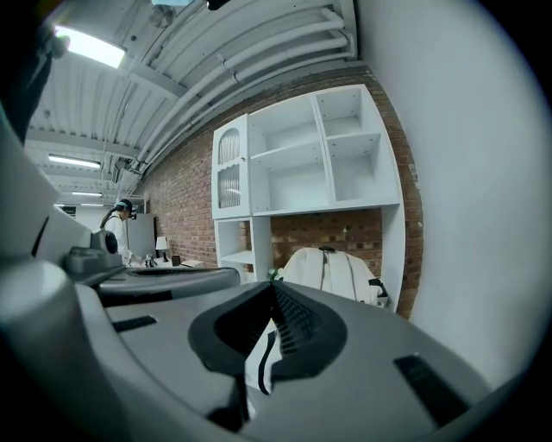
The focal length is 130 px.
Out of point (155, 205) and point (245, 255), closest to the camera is point (245, 255).
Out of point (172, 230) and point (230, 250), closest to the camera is point (230, 250).
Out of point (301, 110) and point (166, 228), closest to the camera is point (301, 110).
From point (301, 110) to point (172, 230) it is 217.2 cm.
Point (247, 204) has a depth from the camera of 67.0 cm.
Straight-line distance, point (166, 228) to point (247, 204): 199.3 cm.
